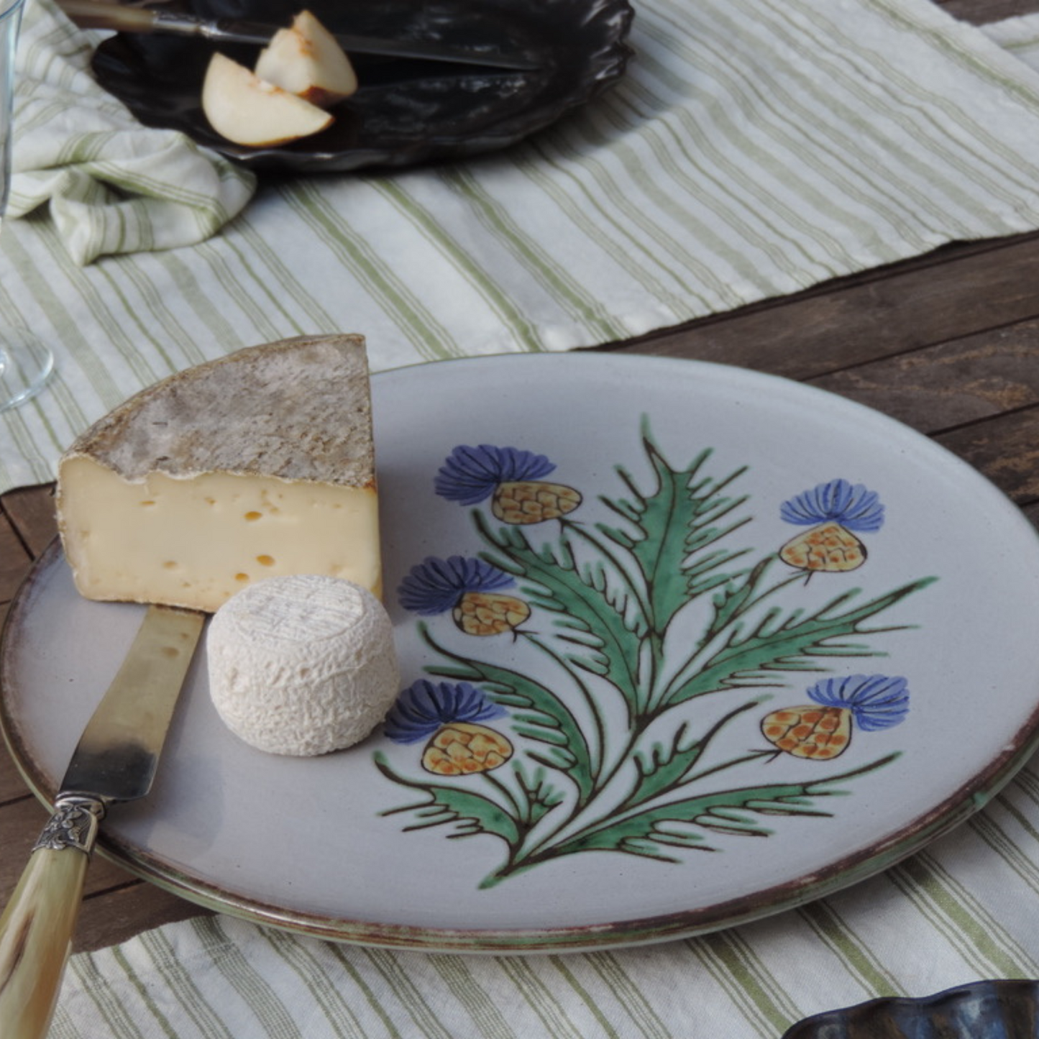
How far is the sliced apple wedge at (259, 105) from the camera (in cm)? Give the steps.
Edge pixels: (208, 65), (325, 129)
True size ≈ 6.1 cm
Size in pixels = sqrt((325 - 208)^2 + (129 - 65)^2) = 133 px
Focal length ≈ 3300 px
Depth = focal length * true size / size in pixels = 3300 * 6.1 / 133 = 151.4 cm
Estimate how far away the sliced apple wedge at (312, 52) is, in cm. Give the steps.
Edge pixels: (278, 30), (344, 99)
True size ≈ 4.4 cm
Size in pixels = sqrt((344 - 278)^2 + (99 - 30)^2) = 95 px
Depth = focal length * true size / size in pixels = 3300 * 4.4 / 95 = 152.8 cm
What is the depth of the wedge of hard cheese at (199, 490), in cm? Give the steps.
Edge pixels: (56, 482), (376, 482)
True size ≈ 11.4 cm
Size in pixels = 376 - 56 = 320 px
Depth = focal length * true size / size in pixels = 3300 * 11.4 / 320 = 117.6 cm
